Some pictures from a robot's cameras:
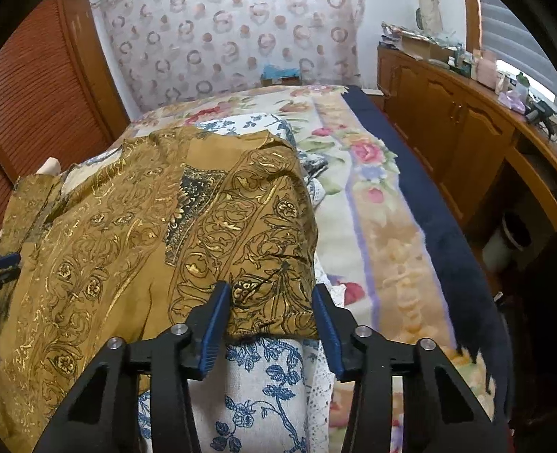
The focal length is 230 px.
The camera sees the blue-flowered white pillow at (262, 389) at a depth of 8.7 cm.
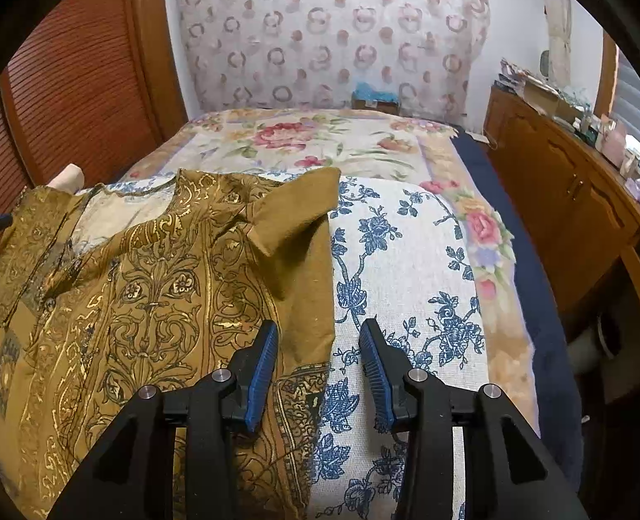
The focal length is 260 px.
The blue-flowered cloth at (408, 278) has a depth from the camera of 14.3 cm.
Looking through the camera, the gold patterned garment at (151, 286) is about 14.0 cm away.
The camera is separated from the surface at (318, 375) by 10.2 cm.
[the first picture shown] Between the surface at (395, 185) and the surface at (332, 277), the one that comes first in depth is the surface at (332, 277).
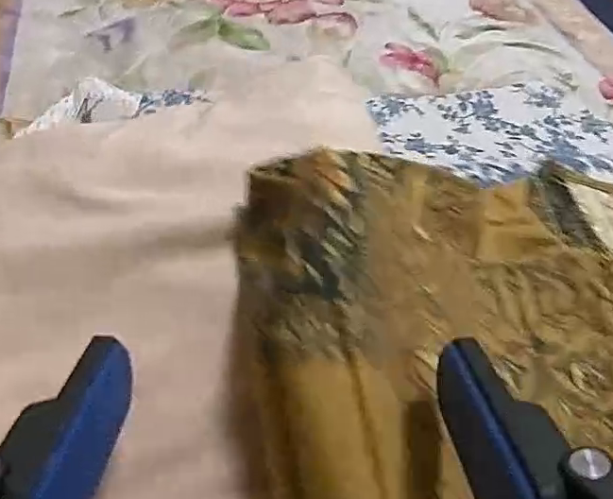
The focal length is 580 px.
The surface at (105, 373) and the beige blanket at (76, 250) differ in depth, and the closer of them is the surface at (105, 373).
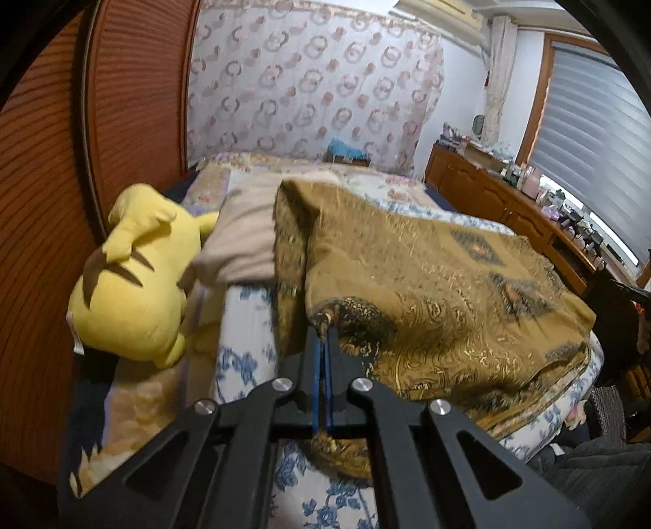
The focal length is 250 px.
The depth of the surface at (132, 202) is 37.2 cm.
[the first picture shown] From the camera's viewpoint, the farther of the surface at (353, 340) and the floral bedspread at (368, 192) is the floral bedspread at (368, 192).
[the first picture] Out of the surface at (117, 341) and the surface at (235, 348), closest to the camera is the surface at (117, 341).
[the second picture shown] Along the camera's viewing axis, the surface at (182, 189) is 20.9 cm out.
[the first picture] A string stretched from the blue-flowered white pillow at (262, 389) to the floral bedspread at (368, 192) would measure 53.5 cm.
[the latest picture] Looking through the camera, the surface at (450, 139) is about 187.6 cm away.
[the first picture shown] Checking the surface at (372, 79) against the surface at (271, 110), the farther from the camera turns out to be the surface at (372, 79).
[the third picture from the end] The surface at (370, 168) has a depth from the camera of 73.6 cm.
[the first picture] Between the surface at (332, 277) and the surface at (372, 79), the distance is 200.3 cm.
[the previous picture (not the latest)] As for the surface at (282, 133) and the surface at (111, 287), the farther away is the surface at (282, 133).
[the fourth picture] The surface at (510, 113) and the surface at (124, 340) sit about 275.7 cm from each other.
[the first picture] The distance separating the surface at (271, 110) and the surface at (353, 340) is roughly 104.0 cm.
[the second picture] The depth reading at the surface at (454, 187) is 67.7 cm.
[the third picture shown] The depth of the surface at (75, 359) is 13.5 cm.
